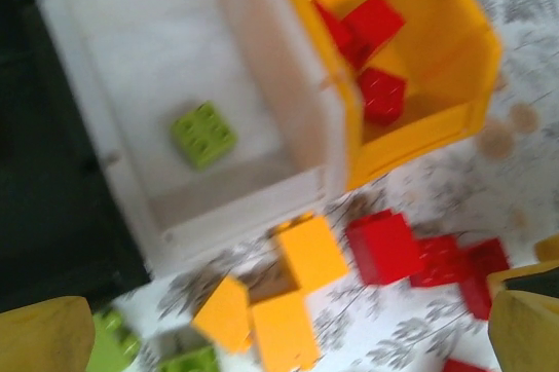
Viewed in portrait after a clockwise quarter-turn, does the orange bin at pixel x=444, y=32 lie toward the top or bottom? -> Bottom
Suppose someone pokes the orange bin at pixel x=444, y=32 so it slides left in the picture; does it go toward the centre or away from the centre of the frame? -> Toward the centre
